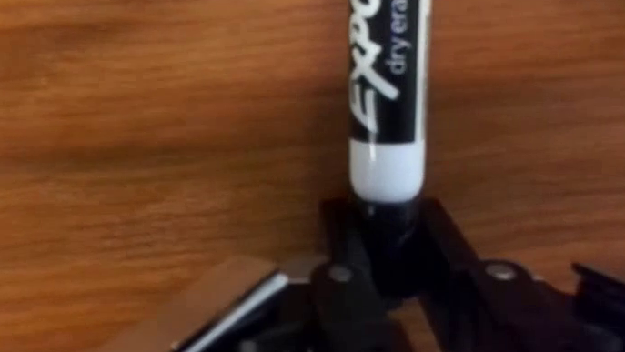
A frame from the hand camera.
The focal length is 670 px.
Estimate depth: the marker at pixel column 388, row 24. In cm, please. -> It's 13.0 centimeters away.
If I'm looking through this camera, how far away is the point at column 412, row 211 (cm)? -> Depth: 15.0 centimeters.
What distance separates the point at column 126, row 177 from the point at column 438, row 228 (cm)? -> Somewhere around 7.7 centimeters.
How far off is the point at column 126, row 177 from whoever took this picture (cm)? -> About 16.4 centimeters.
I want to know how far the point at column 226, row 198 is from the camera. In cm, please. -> I'd say 16.6 centimeters.
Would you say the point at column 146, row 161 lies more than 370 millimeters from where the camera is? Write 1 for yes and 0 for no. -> 0
